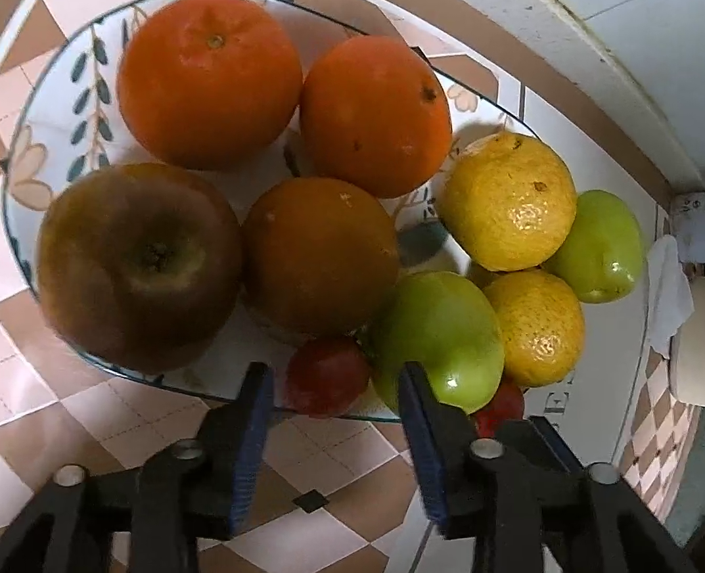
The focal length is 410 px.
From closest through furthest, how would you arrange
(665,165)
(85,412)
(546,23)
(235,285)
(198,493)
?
(198,493) → (235,285) → (85,412) → (546,23) → (665,165)

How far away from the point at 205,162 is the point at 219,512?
0.336 feet

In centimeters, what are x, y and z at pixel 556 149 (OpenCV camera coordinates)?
(14.4, -9.4, 24.5)

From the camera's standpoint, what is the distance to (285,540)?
0.581 feet

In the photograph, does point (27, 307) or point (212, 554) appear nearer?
point (27, 307)

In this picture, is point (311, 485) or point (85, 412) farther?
point (311, 485)

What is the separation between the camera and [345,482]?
189 mm

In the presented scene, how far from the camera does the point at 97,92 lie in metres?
0.119

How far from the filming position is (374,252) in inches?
4.92

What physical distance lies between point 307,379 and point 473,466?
70 millimetres

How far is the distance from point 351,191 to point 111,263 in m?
0.074

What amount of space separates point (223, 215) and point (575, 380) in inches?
10.75

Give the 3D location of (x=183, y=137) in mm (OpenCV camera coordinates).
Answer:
(-51, -44, 108)

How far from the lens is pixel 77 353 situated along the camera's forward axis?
13.6 centimetres

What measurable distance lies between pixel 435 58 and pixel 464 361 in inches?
6.64

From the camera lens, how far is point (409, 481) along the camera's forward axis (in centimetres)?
20.5

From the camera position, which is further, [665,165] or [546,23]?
[665,165]

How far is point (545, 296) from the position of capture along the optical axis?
16.0cm

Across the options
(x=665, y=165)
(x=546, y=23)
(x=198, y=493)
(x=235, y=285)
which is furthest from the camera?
(x=665, y=165)

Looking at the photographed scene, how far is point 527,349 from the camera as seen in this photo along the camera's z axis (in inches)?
6.23

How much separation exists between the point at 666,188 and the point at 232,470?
0.479m

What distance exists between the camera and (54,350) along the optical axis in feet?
0.430

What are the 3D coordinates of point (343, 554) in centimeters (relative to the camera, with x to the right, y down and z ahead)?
(-0.3, 15.2, 19.2)
